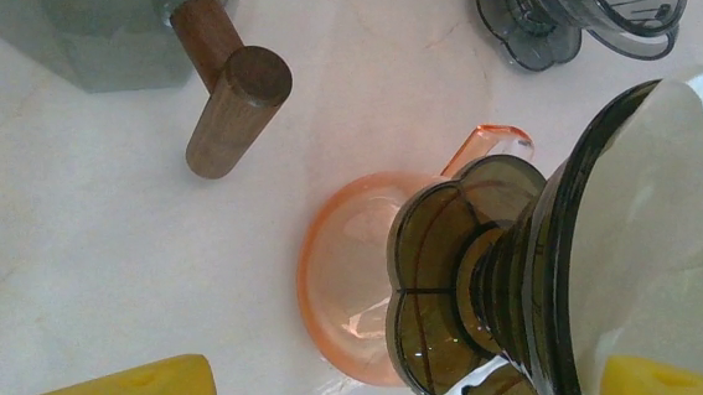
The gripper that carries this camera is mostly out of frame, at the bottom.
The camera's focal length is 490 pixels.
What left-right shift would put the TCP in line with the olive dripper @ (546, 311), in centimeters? About 2.7 centimeters right, I think.
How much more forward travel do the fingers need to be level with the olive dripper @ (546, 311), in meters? Estimated 0.005 meters.
